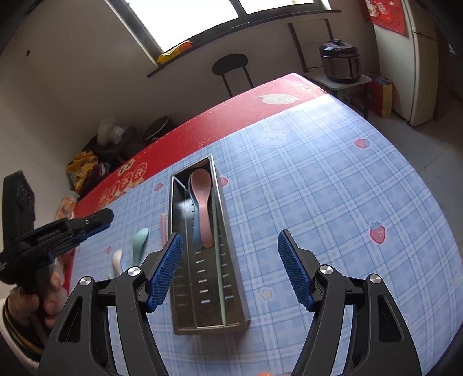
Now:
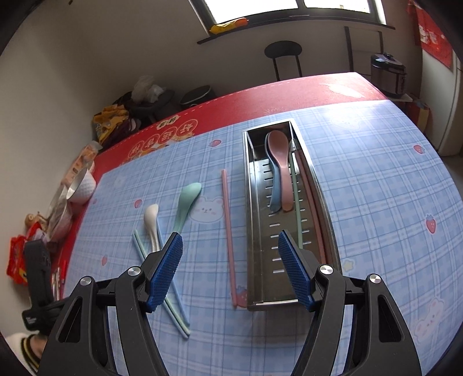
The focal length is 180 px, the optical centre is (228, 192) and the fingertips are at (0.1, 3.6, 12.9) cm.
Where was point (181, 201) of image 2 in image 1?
[133, 247]
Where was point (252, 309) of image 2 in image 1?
[186, 333]
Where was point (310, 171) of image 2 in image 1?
[220, 208]
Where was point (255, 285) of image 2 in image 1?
[179, 315]
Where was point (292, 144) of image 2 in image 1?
[212, 180]
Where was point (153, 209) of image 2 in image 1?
[117, 254]
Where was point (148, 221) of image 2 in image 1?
[115, 265]
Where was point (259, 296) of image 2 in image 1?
[191, 323]
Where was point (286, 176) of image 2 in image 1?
[203, 215]
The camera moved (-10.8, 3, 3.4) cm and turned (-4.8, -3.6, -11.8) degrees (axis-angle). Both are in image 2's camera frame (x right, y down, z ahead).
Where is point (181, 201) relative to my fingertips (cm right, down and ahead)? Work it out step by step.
In image 1: (133, 247)
Lens distortion: too large to triangulate
Estimated depth ~ 30.3 cm
Right of the camera ~ -8.2 cm
Down from the camera ~ 1.7 cm
Offset = (right, down, depth) - fingertips = (-8.2, 1.7, 30.3) - (0.1, 3.6, 12.9) = (-8.3, -1.9, 17.4) cm
Between the fingers? no
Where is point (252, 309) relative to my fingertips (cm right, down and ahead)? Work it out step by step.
In image 1: (186, 333)
Lens distortion: too large to triangulate
Estimated depth ~ 14.6 cm
Right of the camera ~ 2.3 cm
Down from the camera ~ 11.4 cm
Offset = (right, down, depth) - fingertips = (2.3, 11.4, 14.6) - (0.1, 3.6, 12.9) = (2.2, 7.8, 1.7) cm
Between the fingers? no
